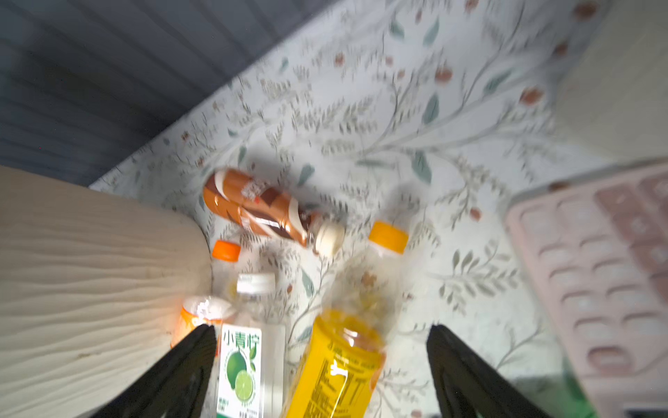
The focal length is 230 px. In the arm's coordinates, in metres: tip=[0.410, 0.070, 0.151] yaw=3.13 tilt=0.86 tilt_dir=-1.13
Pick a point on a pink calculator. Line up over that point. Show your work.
Pink calculator: pixel (588, 232)
Spot straight below the gripper: (389, 303)
Gap right in the picture ~ 0.134 m
Gap up in the picture ~ 0.047 m
Picture right, in the arm's axes = (cos(yaw), sin(yaw)) = (cos(3.13), sin(3.13)) = (-1.000, 0.012)
Picture up, in the arm's axes = (-sin(yaw), cos(yaw)) = (-0.012, -1.000)
Move = gap right * picture right + gap up * picture up = 0.134 * (-1.000, 0.012) + 0.047 * (-0.012, -1.000) = (-0.135, -0.045) m
Target = tip + move = (0.410, 0.070) + (-0.135, -0.045) = (0.275, 0.025) m
Distance to move = sqrt((-0.135)**2 + (-0.045)**2) = 0.142 m
Lined up already (within 0.02 m)? 0.142 >= 0.02, so no
